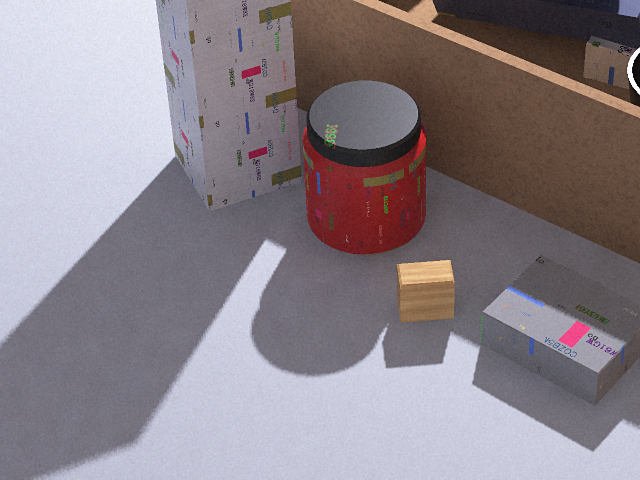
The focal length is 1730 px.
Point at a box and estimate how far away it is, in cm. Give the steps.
Location: (564, 329)
Edge pixels: (502, 293), (632, 363)
Apparent span = √((632 − 502)² + (363 − 293)²) = 148 px
True span ≈ 9.2 cm
Depth = focal length × true span / apparent span = 1730 × 9.2 / 148 = 107.5 cm
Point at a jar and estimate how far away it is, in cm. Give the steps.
Location: (365, 167)
Edge pixels: (364, 81), (364, 254)
Apparent span = 254 − 81 = 173 px
True span ≈ 11.6 cm
Depth = focal length × true span / apparent span = 1730 × 11.6 / 173 = 116.0 cm
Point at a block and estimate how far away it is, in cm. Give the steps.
Location: (425, 291)
Edge pixels: (423, 262), (428, 319)
Apparent span = √((428 − 423)² + (319 − 262)²) = 57 px
True span ≈ 3.9 cm
Depth = focal length × true span / apparent span = 1730 × 3.9 / 57 = 118.4 cm
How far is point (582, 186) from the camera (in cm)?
115.4
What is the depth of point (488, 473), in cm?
103.7
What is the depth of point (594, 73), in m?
1.297
